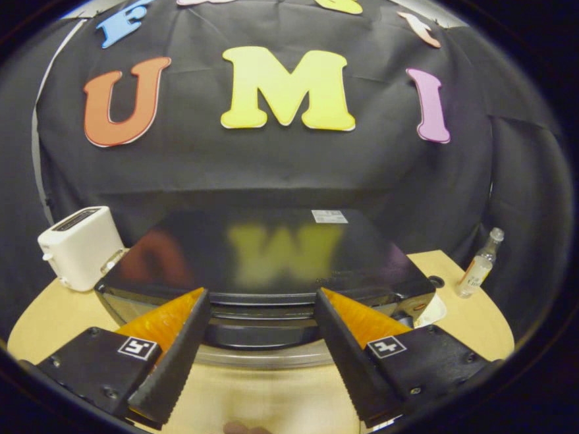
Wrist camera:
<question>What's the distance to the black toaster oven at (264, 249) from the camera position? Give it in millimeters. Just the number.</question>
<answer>220</answer>
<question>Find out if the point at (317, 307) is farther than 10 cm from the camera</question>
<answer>yes</answer>
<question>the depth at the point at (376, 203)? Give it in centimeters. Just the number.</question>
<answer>58.0</answer>
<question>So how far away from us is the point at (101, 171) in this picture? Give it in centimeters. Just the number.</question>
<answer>42.5</answer>
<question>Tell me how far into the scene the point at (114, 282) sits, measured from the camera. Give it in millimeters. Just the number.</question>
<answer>135</answer>
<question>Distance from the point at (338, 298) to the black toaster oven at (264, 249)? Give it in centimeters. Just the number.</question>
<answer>10.9</answer>
